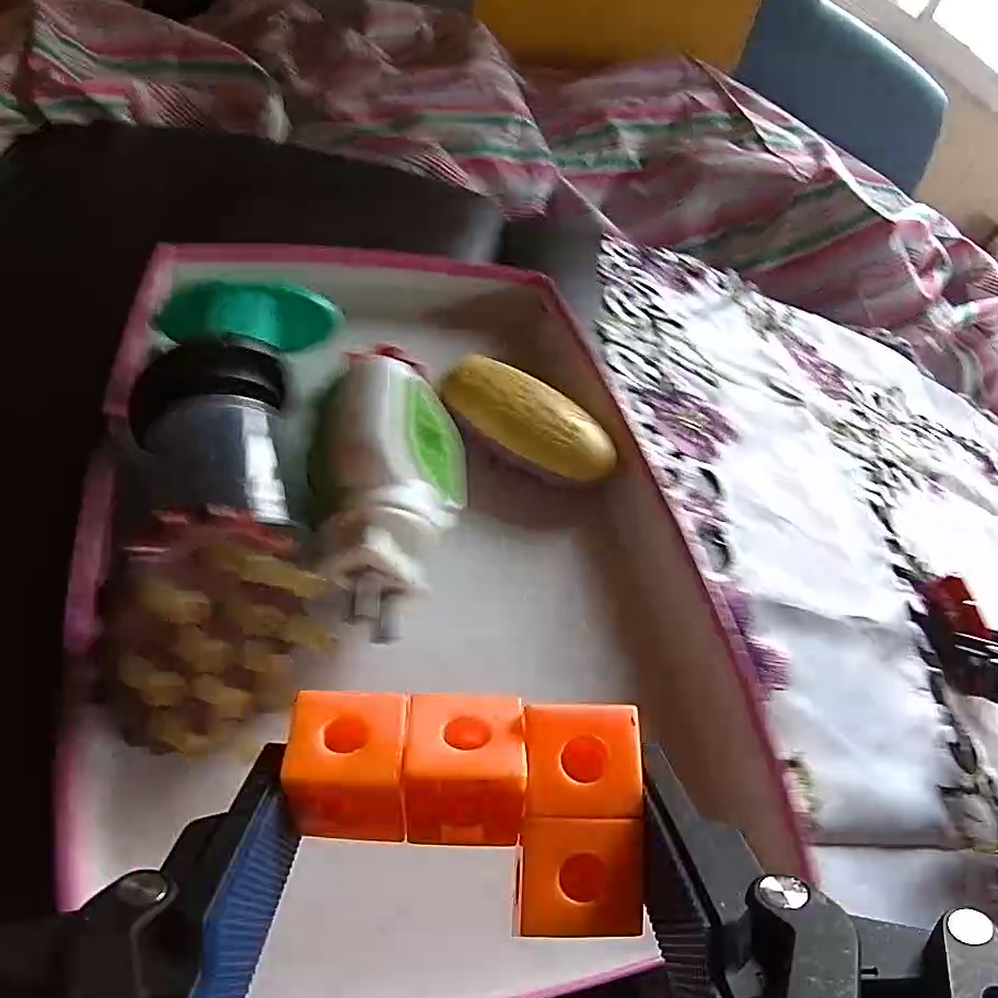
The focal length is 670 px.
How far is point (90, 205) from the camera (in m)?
0.332
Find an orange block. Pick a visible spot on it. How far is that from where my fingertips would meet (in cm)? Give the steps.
Where the fingertips would meet: at (457, 755), depth: about 13.1 cm
Orange block: at (462, 744), depth: about 10.9 cm
Ahead = object depth - fingertip depth = 10.9 - 13.1 = -2.2 cm
Right of the fingertips: about 0.1 cm
Down from the fingertips: about -0.8 cm
Total distance = sqrt(ahead^2 + right^2 + down^2) = sqrt((-2.2)^2 + 0.1^2 + (-0.8)^2) = 2.3 cm
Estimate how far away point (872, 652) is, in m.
0.275
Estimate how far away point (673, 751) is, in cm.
20.6
